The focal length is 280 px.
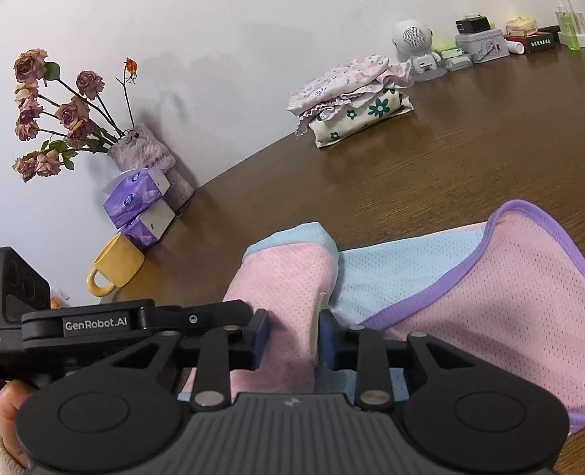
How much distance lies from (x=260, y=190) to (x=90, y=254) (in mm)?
1009

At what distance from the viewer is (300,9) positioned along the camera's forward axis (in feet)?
1.519

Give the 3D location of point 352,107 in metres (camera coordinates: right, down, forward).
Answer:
(0.089, -0.194, 0.383)

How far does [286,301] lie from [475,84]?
0.453 meters

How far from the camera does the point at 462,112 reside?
11.63 inches

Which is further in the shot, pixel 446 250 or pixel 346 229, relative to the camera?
pixel 346 229

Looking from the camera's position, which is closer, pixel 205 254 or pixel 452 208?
pixel 452 208

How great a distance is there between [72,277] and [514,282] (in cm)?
163.3

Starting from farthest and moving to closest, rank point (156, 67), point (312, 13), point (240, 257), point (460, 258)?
1. point (156, 67)
2. point (312, 13)
3. point (240, 257)
4. point (460, 258)

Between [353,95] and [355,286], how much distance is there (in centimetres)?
30.9

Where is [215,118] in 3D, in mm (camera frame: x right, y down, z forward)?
(-189, -296, 640)

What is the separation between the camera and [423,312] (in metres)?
0.149

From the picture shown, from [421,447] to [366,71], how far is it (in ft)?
1.443

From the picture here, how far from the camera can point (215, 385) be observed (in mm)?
60

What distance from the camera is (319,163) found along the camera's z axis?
0.401m

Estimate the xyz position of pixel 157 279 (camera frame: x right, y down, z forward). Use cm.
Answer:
(-22.1, 6.7, 42.2)

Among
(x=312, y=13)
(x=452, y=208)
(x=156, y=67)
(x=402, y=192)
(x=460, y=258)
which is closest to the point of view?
(x=460, y=258)

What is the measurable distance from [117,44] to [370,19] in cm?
62.8

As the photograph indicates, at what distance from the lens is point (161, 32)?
1.635 feet

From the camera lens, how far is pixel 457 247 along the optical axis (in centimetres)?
16.5

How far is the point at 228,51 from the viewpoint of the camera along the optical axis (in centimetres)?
53.4

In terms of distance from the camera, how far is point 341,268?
214 millimetres

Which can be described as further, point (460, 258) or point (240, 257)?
point (240, 257)
